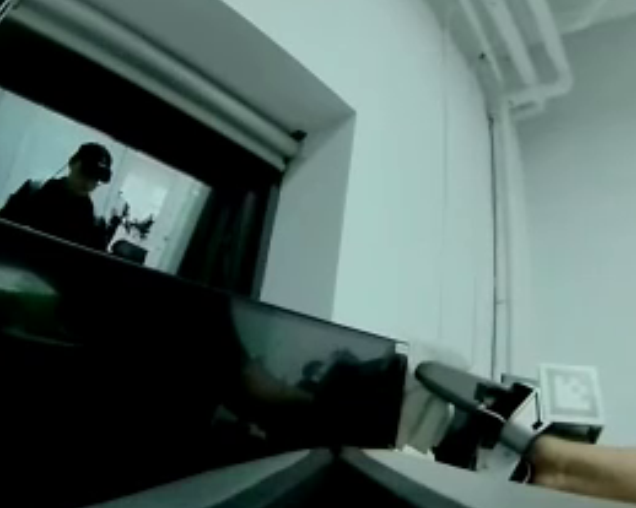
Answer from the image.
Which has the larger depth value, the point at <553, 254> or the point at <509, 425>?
the point at <553, 254>

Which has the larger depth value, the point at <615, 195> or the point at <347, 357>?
the point at <615, 195>

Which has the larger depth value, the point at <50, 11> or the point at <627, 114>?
the point at <627, 114>

